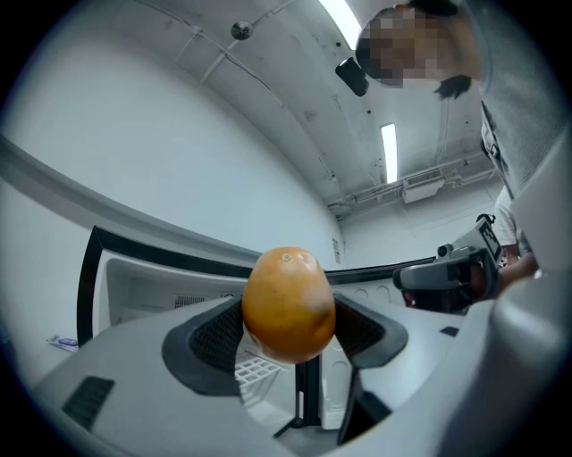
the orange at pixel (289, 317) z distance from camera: 6 cm
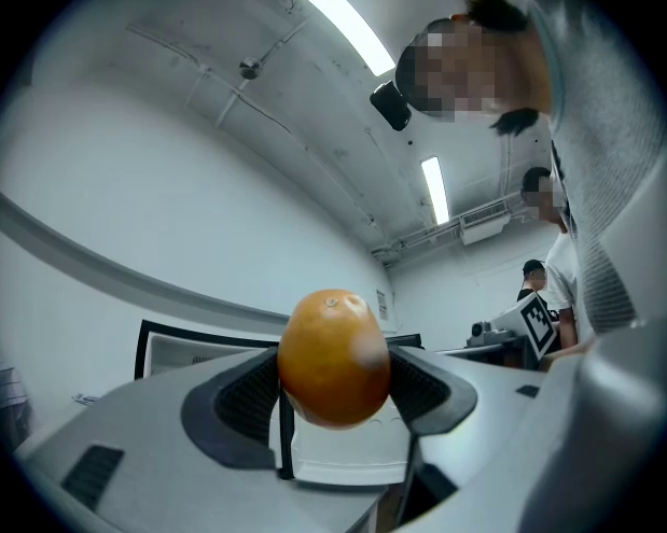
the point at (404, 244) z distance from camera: 272 cm
